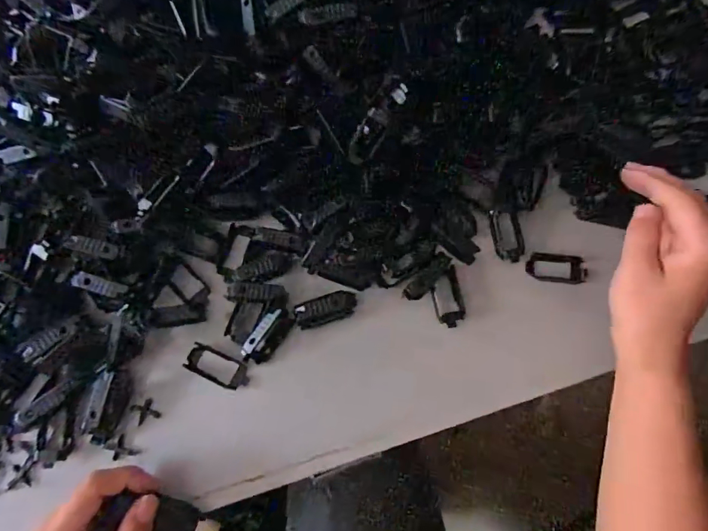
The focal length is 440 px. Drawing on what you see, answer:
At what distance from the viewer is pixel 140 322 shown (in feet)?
1.157

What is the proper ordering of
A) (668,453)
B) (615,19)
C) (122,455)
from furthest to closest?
(615,19), (122,455), (668,453)

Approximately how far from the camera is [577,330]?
38.0 centimetres

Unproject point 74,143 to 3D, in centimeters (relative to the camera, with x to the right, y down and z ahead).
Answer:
(-23.2, -10.2, 36.4)

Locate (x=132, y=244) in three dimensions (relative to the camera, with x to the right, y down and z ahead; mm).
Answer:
(-178, -17, 352)

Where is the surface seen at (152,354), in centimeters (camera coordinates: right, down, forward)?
(-16.2, 7.2, 35.2)

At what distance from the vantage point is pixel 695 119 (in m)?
0.415

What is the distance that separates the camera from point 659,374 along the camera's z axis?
278 millimetres

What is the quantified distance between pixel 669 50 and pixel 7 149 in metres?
0.622

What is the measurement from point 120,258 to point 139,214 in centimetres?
3.7

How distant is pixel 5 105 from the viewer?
380 mm

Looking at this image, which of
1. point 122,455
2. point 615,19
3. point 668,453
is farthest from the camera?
point 615,19

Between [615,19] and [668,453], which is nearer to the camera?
[668,453]

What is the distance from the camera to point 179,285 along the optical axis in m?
0.362

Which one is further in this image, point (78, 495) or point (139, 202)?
point (139, 202)

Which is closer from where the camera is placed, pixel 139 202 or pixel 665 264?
pixel 665 264

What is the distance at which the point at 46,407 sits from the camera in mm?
332

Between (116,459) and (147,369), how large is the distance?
0.068 meters

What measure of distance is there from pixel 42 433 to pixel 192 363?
0.386ft

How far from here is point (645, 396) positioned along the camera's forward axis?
0.284 m

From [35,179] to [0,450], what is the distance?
0.212 metres

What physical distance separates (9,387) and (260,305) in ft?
0.648

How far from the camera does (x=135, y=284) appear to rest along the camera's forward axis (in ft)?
1.162
